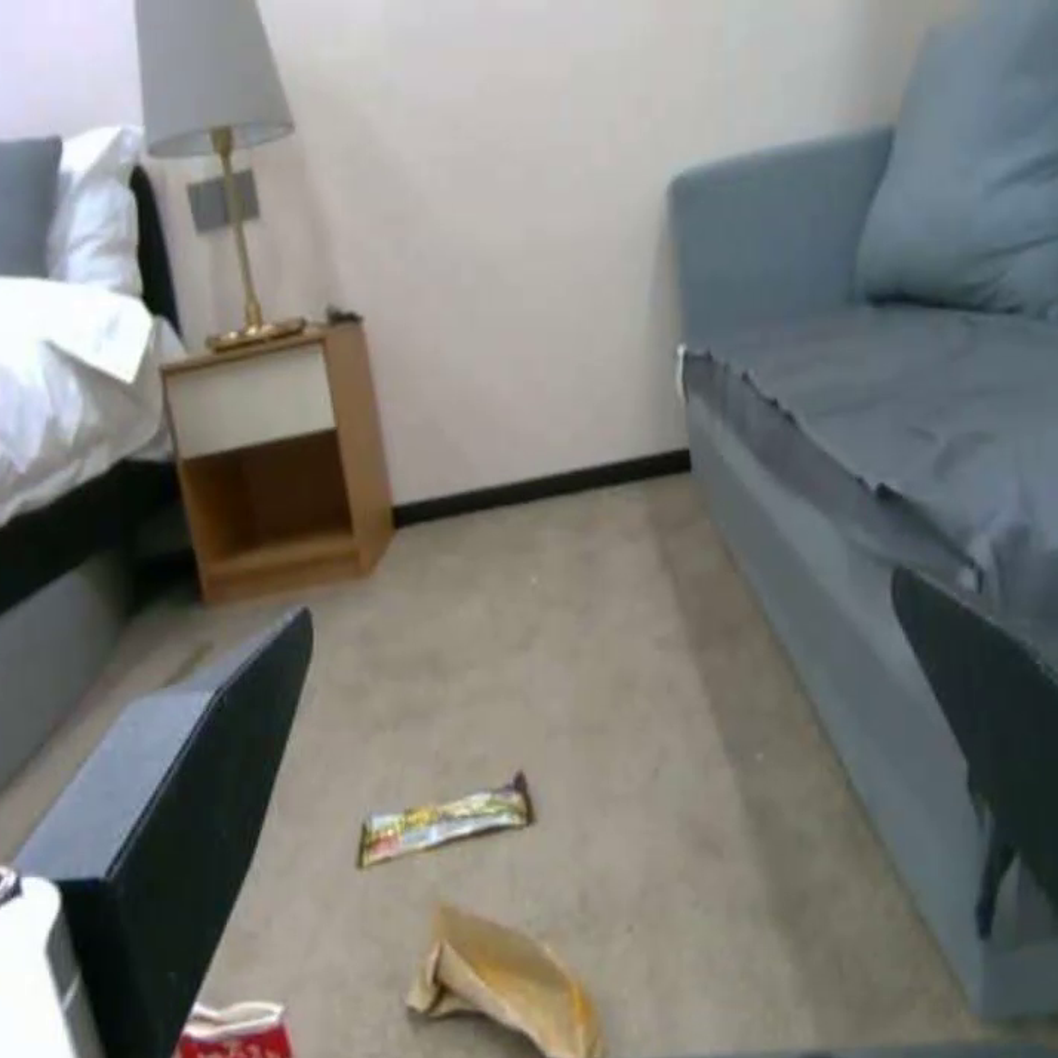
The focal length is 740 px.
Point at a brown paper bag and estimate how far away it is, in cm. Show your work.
Location: (489, 968)
Endpoints: (427, 957), (596, 1016)
Span in the image = sqrt((596 - 427)^2 + (1016 - 957)^2) = 179 px
Real span ≈ 15.6 cm
Depth = focal length * real span / span in the image = 740 * 15.6 / 179 = 64.5 cm
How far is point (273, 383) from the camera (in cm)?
161.8
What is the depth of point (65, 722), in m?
1.308
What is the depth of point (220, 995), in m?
0.720
